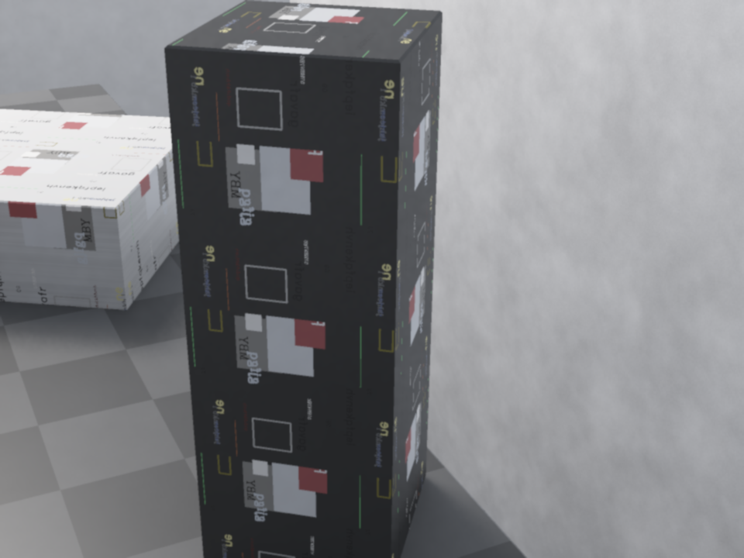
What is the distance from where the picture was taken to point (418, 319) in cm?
38.8

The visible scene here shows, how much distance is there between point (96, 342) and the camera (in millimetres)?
559

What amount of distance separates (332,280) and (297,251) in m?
0.015

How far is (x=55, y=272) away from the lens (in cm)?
58.6

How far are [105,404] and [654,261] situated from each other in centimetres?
32.4

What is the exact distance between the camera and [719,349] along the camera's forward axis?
58.7 centimetres

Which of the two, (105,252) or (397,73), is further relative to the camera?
(105,252)

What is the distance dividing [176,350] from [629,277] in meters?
0.279

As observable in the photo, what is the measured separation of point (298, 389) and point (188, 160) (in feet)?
0.282

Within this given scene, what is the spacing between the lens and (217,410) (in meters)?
0.373

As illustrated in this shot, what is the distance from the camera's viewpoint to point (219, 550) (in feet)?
1.313

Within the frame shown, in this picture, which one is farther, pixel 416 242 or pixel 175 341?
pixel 175 341

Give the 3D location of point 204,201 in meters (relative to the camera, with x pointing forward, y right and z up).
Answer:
(0.339, -0.053, 0.025)

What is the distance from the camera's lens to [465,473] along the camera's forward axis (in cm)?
90.5

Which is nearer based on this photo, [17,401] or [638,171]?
[17,401]

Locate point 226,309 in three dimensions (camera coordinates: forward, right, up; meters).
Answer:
(0.354, -0.048, -0.010)

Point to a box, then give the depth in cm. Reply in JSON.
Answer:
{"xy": [307, 271], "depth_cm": 34.1}

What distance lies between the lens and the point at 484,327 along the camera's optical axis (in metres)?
0.827
